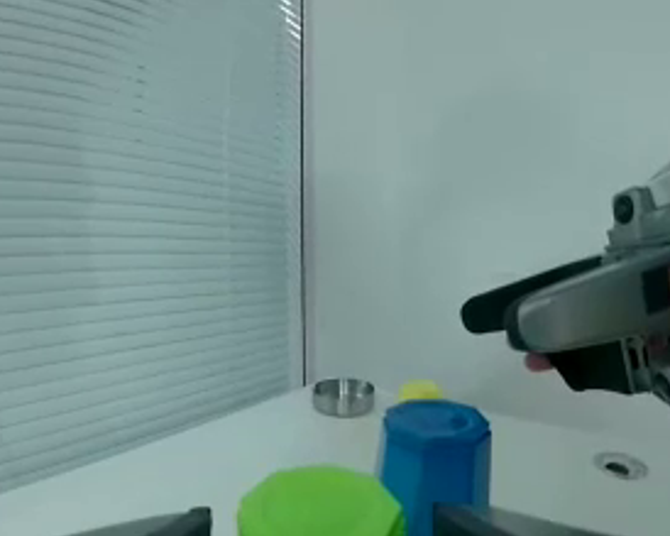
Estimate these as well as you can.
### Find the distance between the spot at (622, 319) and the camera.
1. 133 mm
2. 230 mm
1

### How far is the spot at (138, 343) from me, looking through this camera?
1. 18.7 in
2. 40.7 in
1

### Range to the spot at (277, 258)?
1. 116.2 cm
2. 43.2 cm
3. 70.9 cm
3

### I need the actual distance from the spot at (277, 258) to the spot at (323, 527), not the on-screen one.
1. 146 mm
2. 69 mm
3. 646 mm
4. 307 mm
3

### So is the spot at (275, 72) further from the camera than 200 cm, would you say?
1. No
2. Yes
1

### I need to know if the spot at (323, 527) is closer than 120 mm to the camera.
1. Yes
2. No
1

